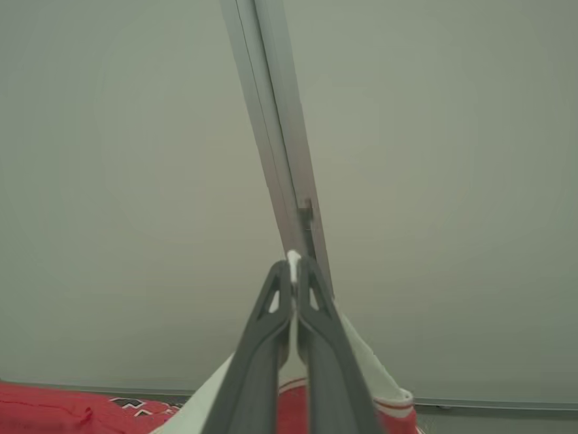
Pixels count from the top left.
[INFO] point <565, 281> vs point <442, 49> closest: point <442, 49>
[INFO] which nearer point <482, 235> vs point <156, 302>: point <482, 235>
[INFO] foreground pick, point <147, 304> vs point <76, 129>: point <76, 129>
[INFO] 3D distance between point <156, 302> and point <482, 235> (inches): 24
